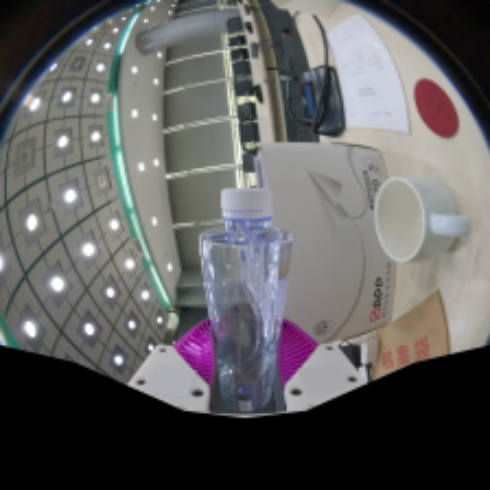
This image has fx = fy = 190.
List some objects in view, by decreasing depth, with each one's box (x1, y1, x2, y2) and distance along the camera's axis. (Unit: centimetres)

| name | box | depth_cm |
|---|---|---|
| black power adapter | [302, 66, 346, 136] | 35.7 |
| white cardboard box | [256, 142, 396, 343] | 24.0 |

